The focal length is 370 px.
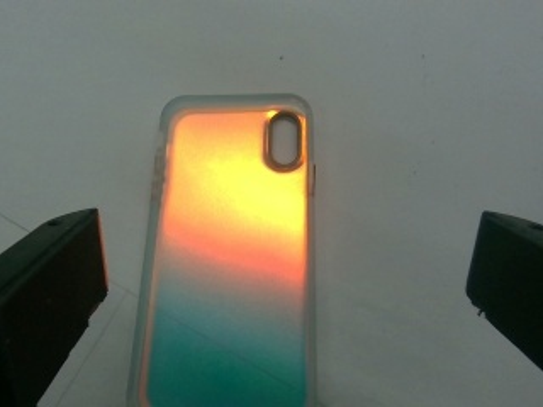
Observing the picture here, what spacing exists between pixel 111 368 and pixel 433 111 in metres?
0.19

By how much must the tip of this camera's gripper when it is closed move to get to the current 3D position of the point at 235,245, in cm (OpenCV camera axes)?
(-1.9, 1.3, 5.6)

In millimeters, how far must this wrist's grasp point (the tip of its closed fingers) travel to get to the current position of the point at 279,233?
57

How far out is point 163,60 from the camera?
0.657ft

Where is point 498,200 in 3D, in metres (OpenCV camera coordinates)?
(0.104, -0.001, 0.174)

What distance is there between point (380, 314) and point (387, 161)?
7.1 centimetres

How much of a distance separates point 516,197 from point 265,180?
11.6 centimetres

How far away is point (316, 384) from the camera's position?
0.497ft

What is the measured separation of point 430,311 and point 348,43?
0.465ft

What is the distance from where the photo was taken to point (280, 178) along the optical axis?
0.18m

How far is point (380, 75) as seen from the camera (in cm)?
19.6

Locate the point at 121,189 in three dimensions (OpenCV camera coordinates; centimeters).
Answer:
(-7.4, -0.7, 17.7)

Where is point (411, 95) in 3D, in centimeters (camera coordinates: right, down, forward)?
(7.1, -5.5, 19.2)

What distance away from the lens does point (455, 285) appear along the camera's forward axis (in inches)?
6.42

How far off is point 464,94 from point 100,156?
0.19 meters

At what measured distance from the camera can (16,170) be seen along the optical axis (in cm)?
18.1

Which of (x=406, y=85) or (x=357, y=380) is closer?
(x=357, y=380)

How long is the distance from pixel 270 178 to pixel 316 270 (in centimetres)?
4.8

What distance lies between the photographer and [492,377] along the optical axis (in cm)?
15.2

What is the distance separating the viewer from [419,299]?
16.2cm

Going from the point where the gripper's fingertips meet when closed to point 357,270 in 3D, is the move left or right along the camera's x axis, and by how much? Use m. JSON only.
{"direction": "right", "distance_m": 0.035}

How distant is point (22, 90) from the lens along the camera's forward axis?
19.5 centimetres

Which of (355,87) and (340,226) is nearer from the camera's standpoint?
(340,226)

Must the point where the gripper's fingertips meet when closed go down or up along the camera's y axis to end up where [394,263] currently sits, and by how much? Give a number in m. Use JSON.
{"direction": "down", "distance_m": 0.020}

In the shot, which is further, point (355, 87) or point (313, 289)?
point (355, 87)
